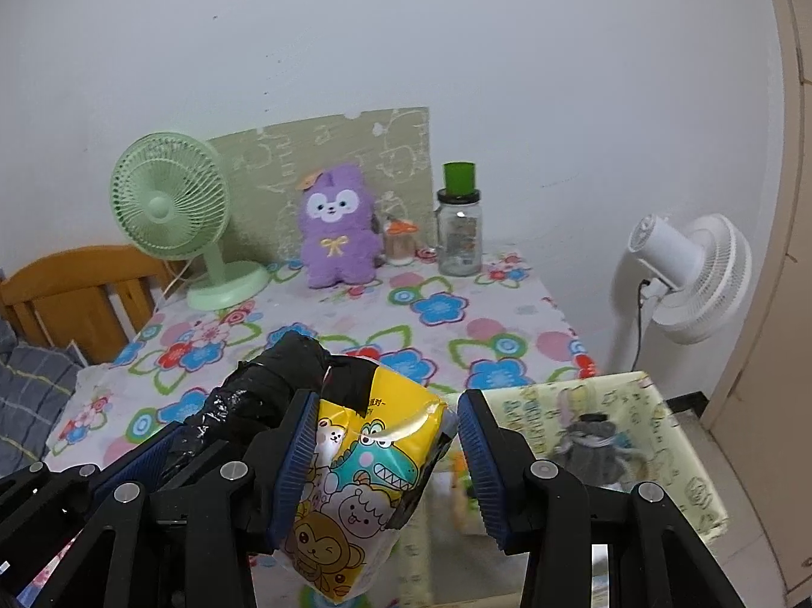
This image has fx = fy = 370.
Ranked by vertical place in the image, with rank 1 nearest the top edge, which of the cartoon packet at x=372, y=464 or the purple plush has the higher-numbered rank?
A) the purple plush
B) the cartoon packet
B) the cartoon packet
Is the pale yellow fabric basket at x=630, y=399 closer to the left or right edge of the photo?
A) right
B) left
A) right
